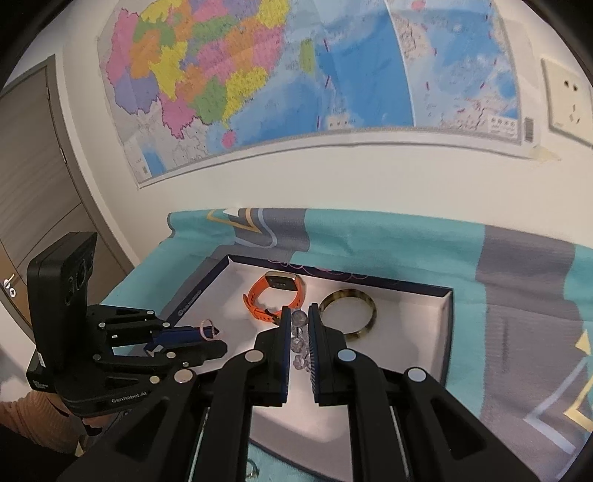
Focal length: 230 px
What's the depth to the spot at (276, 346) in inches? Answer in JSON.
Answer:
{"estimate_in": 3}
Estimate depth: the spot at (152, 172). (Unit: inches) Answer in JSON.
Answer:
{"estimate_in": 20}
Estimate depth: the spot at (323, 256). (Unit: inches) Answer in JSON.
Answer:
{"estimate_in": 13}
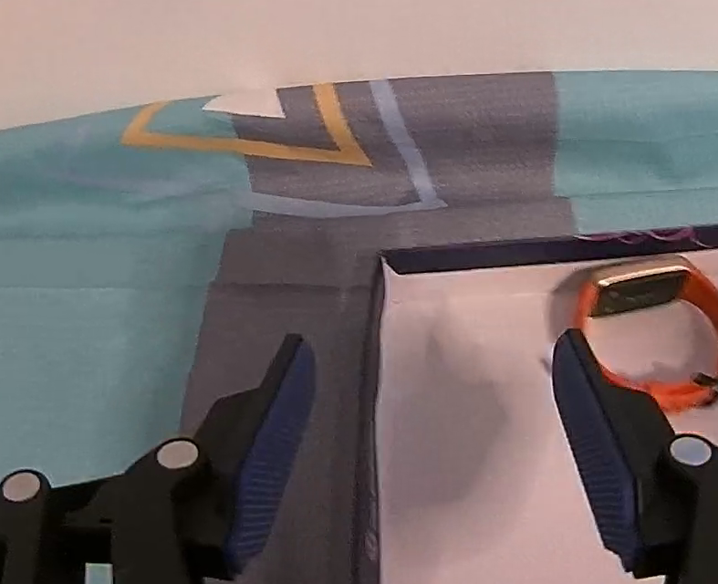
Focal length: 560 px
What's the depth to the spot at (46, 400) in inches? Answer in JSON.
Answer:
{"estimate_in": 9}
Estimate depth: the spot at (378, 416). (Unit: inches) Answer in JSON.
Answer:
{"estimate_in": 8}
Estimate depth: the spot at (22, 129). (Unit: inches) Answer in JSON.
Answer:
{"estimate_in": 12}
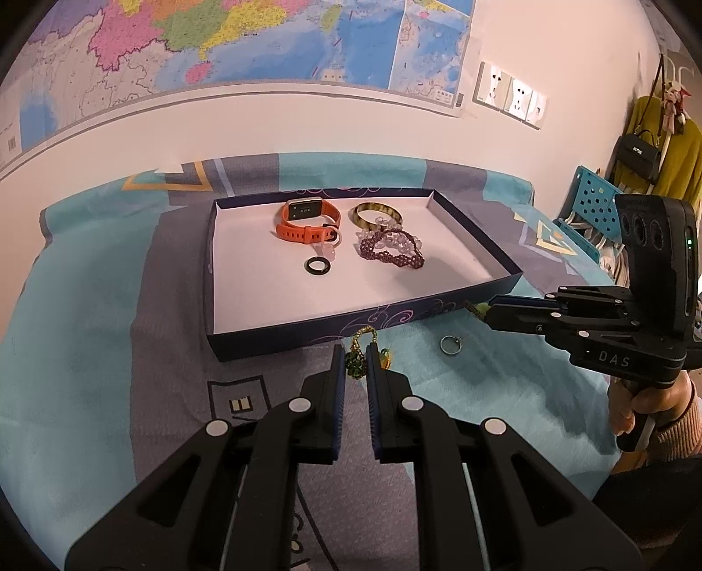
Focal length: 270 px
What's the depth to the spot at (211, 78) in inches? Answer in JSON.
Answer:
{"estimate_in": 9}
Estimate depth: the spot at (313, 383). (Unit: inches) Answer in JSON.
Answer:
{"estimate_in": 4}
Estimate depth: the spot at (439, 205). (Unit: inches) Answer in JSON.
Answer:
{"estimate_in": 14}
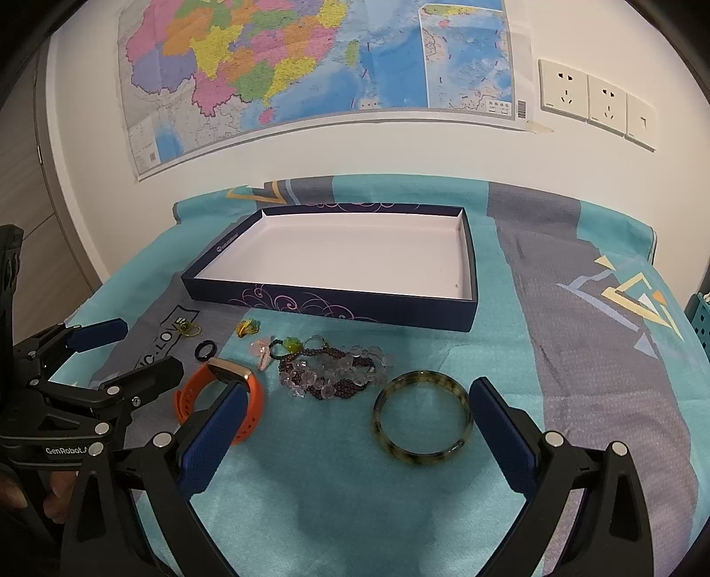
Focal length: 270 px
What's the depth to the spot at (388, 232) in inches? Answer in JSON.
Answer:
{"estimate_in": 13}
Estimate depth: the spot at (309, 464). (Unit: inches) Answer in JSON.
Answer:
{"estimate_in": 5}
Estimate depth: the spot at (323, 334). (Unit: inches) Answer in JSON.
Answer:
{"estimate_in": 8}
